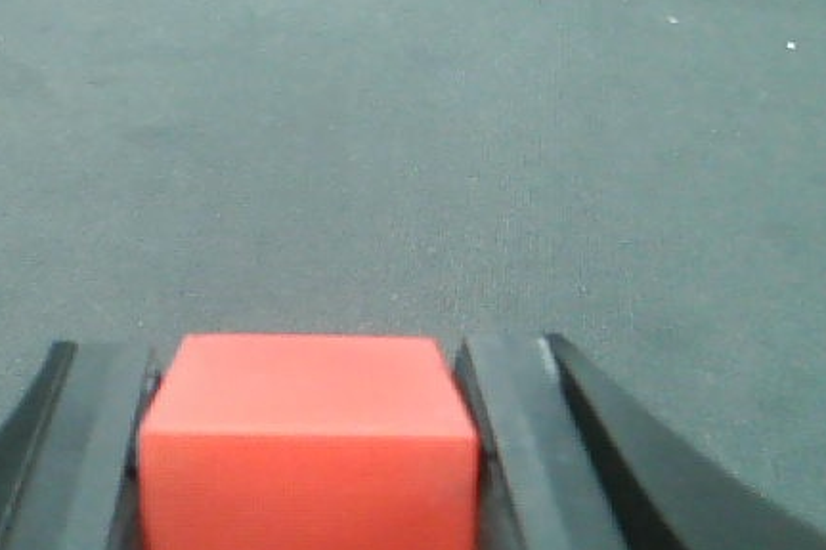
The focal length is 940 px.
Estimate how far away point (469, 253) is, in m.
0.561
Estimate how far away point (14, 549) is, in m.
0.078
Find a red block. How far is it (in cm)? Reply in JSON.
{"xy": [310, 461], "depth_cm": 9.2}
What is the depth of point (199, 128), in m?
0.693
